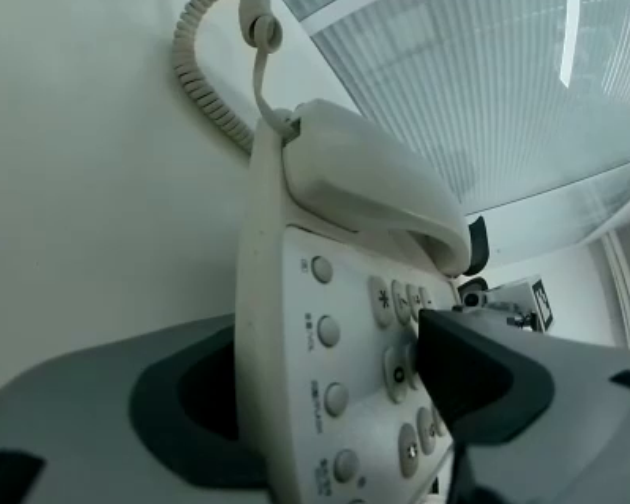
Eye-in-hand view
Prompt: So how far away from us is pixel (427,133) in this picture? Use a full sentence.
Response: The range from the camera to pixel (427,133) is 53.0 centimetres.

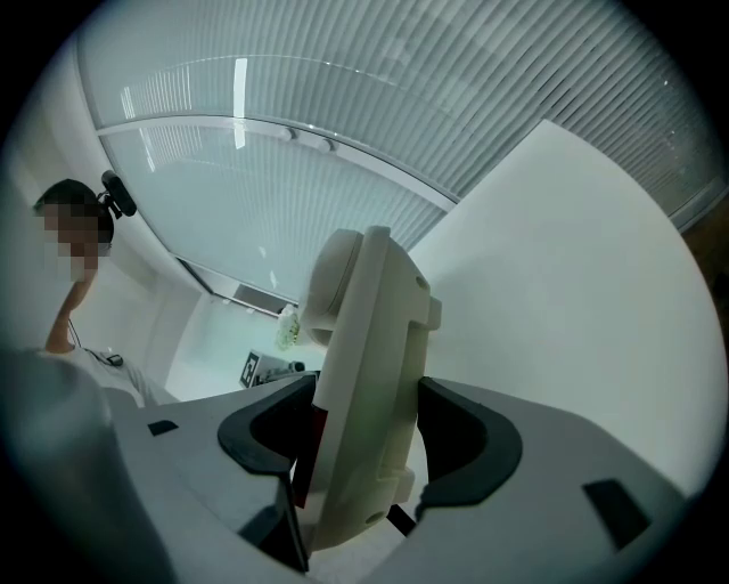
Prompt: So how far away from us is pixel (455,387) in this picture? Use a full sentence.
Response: The range from the camera to pixel (455,387) is 8.2 centimetres.

